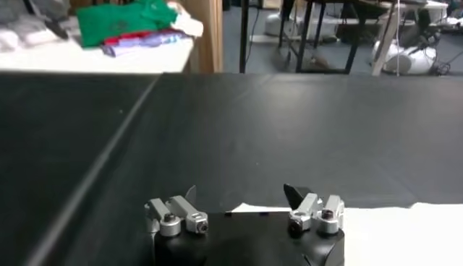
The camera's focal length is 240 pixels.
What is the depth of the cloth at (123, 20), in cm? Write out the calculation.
Physical size ≈ 28.2 cm
Edges: (80, 29), (173, 10)
Apparent size = √((173 − 80)² + (29 − 10)²) = 95 px
Depth = focal length × physical size / apparent size = 240 × 28.2 / 95 = 71.2 cm
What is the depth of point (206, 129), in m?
0.371
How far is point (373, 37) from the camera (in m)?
3.360
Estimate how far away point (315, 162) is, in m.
0.317
